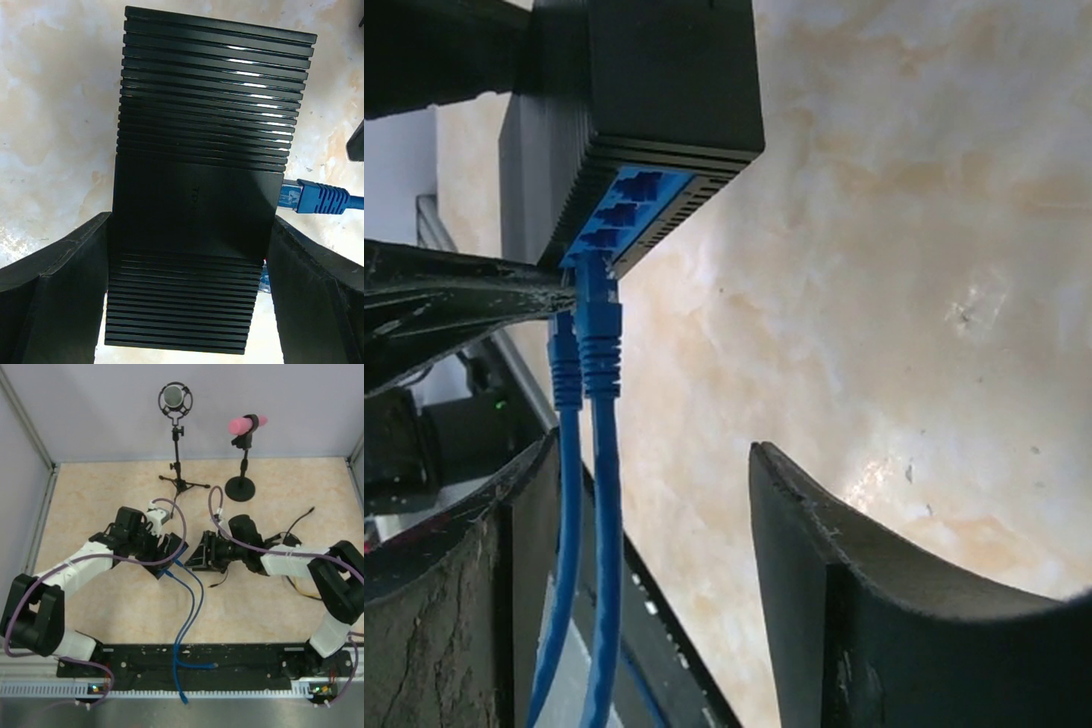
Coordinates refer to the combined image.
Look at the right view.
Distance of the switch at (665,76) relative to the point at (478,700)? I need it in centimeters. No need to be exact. about 9 centimeters
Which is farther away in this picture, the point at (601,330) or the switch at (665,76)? the point at (601,330)
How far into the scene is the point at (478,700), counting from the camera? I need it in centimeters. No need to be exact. about 8 centimeters
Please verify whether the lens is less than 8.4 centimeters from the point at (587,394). no
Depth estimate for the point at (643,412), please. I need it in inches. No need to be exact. about 13 inches
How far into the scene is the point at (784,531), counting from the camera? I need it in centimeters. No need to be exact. about 11 centimeters
